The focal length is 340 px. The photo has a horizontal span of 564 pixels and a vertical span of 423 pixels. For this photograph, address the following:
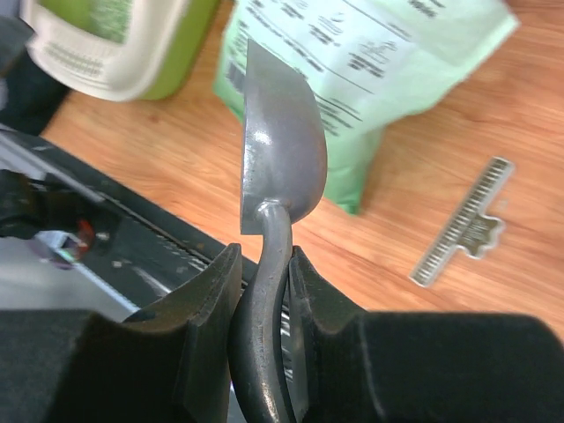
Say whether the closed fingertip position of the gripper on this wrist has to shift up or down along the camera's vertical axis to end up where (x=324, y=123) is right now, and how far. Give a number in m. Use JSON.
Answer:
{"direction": "up", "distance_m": 0.101}

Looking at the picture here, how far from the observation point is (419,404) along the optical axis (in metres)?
0.03

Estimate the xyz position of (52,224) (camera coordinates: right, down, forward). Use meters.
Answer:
(-0.341, 0.023, 0.509)

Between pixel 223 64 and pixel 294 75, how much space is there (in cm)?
27.5

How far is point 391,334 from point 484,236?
1.140ft

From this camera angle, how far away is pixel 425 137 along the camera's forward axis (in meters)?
0.37

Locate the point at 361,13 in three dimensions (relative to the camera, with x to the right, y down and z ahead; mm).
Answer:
(66, -157, 273)

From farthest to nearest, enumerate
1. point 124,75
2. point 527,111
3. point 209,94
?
point 209,94 → point 124,75 → point 527,111

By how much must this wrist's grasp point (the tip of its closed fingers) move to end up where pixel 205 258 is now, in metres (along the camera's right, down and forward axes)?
(-0.097, 0.050, 0.333)

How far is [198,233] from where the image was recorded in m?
0.49

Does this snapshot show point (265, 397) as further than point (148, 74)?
No

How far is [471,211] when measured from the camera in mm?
339

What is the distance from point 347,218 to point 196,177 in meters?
0.22

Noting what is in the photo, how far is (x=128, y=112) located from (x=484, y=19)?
492mm

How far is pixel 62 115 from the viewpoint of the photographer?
0.61 meters

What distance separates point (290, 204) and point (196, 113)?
384 mm

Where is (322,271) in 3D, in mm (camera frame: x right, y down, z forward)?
(52, 74, 408)

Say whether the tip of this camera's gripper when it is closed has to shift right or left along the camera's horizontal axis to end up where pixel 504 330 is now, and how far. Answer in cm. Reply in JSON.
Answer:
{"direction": "right", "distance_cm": 2.8}

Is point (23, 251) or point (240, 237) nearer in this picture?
point (240, 237)

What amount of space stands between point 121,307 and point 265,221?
0.48 m

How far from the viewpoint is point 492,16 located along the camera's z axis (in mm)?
233

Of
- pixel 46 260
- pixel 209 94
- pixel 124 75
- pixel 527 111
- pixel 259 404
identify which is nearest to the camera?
pixel 259 404

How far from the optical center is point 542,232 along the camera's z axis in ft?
1.06

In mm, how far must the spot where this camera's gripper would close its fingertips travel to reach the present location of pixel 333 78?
215

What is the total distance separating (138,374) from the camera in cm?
4.9

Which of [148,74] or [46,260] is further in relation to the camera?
[46,260]

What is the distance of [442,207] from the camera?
1.175ft
